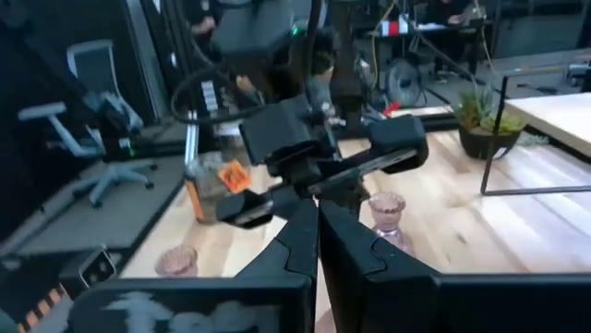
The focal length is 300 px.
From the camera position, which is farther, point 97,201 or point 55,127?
point 97,201

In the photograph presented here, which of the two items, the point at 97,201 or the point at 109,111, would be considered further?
the point at 97,201

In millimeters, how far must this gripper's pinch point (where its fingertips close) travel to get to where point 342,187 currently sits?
121

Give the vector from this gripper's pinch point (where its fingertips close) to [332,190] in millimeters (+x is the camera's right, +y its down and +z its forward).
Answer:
(19, 1, 121)

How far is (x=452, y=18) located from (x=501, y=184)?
4.252 m

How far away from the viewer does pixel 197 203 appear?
1.526 ft

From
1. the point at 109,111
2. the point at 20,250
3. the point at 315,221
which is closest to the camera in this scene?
the point at 315,221

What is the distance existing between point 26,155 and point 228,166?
2721 millimetres

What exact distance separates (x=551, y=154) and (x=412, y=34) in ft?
12.560

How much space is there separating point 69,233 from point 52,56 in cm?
190.0

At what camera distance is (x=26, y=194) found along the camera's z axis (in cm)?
230.2

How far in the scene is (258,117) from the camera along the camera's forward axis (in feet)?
0.685

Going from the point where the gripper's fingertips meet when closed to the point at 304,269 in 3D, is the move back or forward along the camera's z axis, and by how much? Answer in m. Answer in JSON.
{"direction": "back", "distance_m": 0.049}

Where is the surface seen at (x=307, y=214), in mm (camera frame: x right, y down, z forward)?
(4, 15, 91)

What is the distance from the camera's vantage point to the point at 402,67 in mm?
3346

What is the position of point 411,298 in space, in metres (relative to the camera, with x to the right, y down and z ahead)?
(0.017, 0.020, 0.044)

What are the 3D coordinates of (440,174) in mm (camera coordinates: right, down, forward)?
(257, 17, 527)

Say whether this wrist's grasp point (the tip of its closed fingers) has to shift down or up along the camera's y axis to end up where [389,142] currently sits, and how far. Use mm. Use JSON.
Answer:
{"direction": "up", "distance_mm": 34}

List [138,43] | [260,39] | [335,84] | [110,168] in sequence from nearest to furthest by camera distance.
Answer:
[260,39] < [335,84] < [110,168] < [138,43]

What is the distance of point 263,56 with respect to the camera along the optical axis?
0.668 feet

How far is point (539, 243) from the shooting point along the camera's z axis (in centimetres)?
35.6

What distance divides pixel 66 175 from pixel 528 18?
19.420 feet

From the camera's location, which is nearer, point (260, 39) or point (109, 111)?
point (260, 39)

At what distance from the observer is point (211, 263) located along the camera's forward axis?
0.396 m

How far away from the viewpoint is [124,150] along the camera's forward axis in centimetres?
77.7

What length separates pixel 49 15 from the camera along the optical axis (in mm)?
2585

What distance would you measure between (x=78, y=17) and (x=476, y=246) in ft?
11.852
